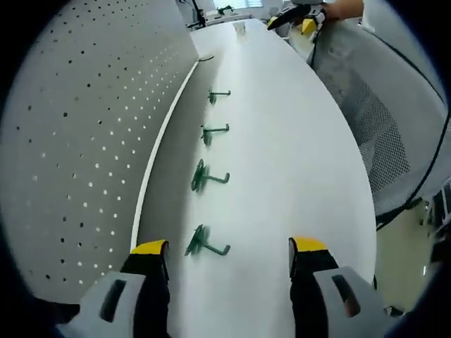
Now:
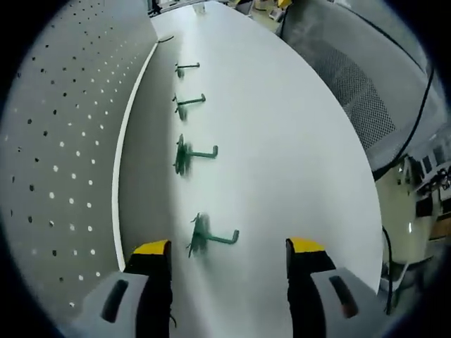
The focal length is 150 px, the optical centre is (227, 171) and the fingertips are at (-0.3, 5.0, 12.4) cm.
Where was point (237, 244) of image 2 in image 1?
[227, 256]
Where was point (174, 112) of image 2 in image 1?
[200, 137]
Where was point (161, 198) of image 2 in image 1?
[177, 207]
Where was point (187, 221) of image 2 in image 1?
[193, 229]
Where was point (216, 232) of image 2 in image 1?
[212, 243]
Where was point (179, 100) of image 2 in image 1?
[206, 127]
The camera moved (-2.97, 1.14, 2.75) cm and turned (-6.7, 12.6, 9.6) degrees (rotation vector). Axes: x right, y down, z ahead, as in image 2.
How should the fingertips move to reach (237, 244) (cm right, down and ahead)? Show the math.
Same point in image 1: (227, 256)
Lens distortion: significant, but it mostly cancels in the depth
With the camera's turn undone = (227, 256) rotated by (6.7, -12.6, -9.6) degrees = (207, 237)
Parallax in x = 207 - 237 = -30 px
Pixels from centre = 207 - 227 = -20 px
Depth = (focal length · move right - pixels from centre · move ahead) / parallax = (150 · (-2.97) - (-20) · 2.75) / (-30) = (-445.5 - (-55)) / (-30) = -390.5 / (-30) = 13.0 cm
Right of the camera ≈ 0.9 cm
Down from the camera ≈ 6.9 cm
From the fingertips = (right, down, depth) - fingertips = (0.9, 6.9, 13.0) - (-0.3, 5.0, 12.4) = (1.2, 1.9, 0.6) cm
Would the fingertips close on that exact spot? no
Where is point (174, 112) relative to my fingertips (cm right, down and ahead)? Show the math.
Same point in image 1: (200, 137)
Lens distortion: too large to triangulate
Depth ≈ 19.1 cm
Right of the camera ≈ -7.6 cm
Down from the camera ≈ -8.5 cm
From the fingertips = (right, down, depth) - fingertips = (-7.6, -8.5, 19.1) - (-0.3, 5.0, 12.4) = (-7.3, -13.5, 6.7) cm
Would the fingertips close on that exact spot? no
